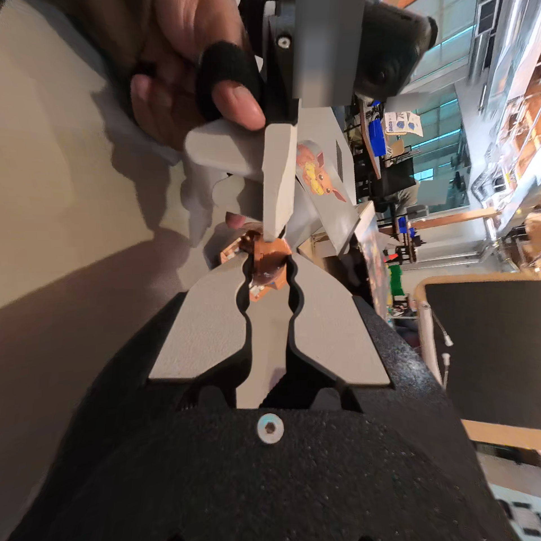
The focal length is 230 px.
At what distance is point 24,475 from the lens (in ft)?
0.348

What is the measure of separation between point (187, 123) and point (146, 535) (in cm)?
18.1

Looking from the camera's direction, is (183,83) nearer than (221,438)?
No

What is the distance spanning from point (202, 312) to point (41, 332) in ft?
0.324

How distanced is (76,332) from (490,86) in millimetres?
7806

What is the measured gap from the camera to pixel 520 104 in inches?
176.50

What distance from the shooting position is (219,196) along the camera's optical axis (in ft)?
0.575

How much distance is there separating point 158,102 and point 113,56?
4.3cm

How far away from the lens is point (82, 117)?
0.143 metres

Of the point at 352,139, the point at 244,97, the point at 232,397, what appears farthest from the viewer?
the point at 352,139

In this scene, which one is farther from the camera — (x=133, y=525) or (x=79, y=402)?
(x=79, y=402)

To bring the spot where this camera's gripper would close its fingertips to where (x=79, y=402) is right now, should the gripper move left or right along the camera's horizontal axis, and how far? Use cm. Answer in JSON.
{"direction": "left", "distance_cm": 10.5}

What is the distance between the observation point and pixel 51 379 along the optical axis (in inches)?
4.62

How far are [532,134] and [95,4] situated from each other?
6.958 m

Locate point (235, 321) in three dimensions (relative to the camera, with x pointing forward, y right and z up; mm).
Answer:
(81, -13, -18)

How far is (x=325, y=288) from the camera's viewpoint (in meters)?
0.099

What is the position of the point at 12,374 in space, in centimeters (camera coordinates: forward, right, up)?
(10.7, -12.1, -4.9)

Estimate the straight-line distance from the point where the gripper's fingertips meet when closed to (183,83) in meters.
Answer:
0.125

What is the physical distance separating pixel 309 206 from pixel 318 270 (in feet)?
1.150

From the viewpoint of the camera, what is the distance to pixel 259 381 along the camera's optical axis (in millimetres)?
255

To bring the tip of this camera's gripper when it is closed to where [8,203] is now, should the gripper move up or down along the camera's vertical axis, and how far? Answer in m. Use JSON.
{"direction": "up", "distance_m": 0.025}

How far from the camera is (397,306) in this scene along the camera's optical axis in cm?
260.6

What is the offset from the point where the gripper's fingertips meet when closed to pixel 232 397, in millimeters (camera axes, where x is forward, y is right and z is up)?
(70, -36, -129)

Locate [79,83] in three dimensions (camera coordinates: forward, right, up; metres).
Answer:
(0.144, -0.121, 0.119)

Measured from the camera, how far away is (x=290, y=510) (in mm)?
39

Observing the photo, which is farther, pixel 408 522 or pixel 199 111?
pixel 199 111

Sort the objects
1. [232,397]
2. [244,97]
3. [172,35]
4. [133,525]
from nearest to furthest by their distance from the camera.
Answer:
[133,525] → [244,97] → [172,35] → [232,397]
